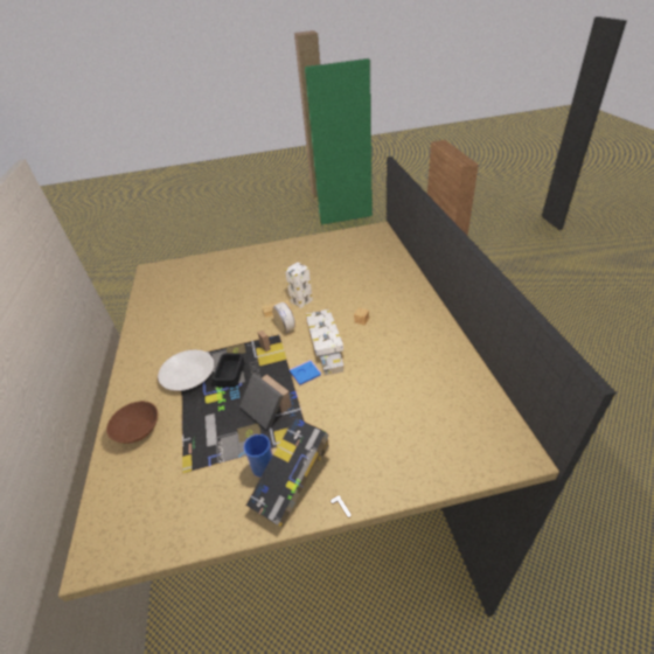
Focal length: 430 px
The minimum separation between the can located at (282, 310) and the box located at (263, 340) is 6 centimetres.
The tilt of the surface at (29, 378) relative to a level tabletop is 90 degrees.
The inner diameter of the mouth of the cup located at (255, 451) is 5 centimetres.
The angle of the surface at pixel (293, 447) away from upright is 71 degrees.
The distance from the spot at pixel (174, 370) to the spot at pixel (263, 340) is 25 centimetres.
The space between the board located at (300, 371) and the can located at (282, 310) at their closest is 13 centimetres.
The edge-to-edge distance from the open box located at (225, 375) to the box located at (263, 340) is 6 centimetres.
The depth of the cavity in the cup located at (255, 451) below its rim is 8 centimetres.
